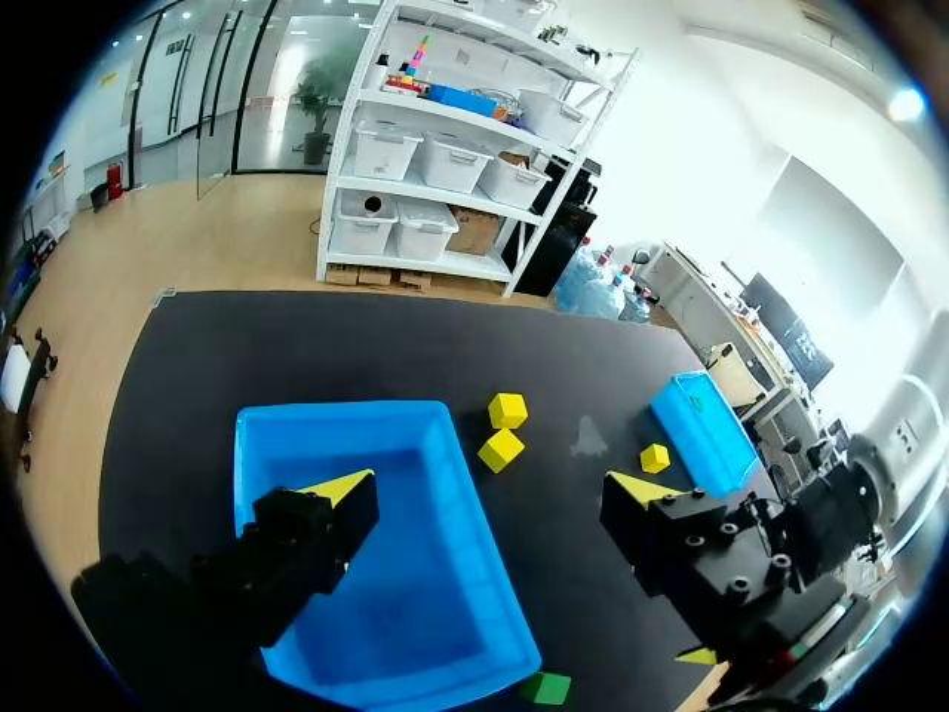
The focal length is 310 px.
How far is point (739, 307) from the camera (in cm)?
210.2
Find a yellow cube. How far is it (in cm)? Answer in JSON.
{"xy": [501, 445], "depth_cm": 30.0}
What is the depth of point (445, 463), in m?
0.242
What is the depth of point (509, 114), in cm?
115.5
